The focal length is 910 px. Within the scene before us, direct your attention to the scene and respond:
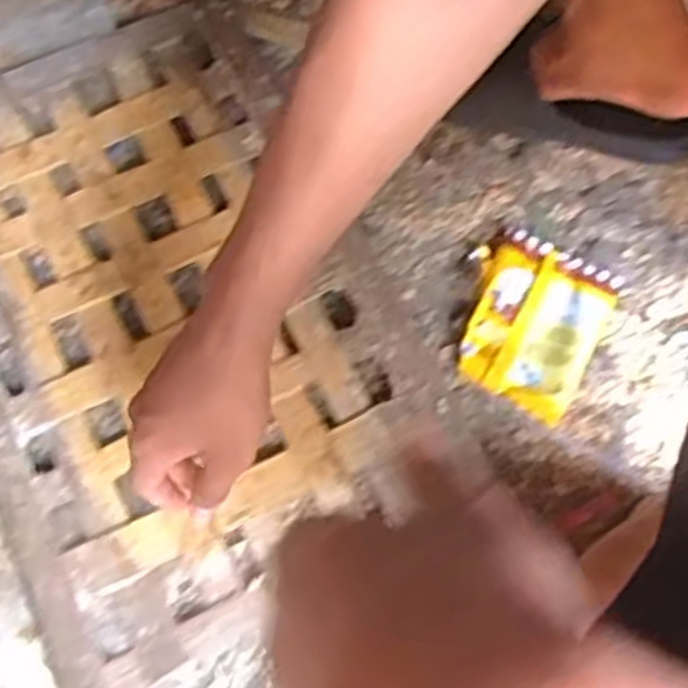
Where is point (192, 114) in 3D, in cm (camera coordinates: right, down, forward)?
(-13.1, -20.1, 79.2)

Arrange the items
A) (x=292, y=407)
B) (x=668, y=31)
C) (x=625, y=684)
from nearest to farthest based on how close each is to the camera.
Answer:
(x=625, y=684) < (x=668, y=31) < (x=292, y=407)

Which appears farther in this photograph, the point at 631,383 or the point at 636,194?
the point at 636,194

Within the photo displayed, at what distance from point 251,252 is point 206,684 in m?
0.337

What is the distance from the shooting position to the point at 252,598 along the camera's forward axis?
64.2cm

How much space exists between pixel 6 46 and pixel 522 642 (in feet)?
2.607

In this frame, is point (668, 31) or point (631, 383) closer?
point (668, 31)

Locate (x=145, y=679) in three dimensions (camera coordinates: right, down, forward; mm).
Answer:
(-132, 223, 620)

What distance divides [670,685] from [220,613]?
53.2 cm

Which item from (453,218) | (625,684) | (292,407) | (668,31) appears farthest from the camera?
(453,218)

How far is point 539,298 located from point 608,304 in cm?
5.8

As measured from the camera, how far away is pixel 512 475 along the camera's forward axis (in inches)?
27.45

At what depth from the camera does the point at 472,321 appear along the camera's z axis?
0.732 meters

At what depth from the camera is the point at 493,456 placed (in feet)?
2.313

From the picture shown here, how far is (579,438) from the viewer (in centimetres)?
70.2

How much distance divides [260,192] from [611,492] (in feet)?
1.307

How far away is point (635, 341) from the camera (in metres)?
0.731

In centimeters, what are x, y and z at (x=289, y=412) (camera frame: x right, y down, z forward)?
(-4.1, 5.2, 69.7)

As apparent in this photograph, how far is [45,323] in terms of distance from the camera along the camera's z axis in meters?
0.720

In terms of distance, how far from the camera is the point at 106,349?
0.705 metres

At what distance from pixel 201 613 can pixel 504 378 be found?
0.935 ft

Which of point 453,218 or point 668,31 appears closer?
point 668,31

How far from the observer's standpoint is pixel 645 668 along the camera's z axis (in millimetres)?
142
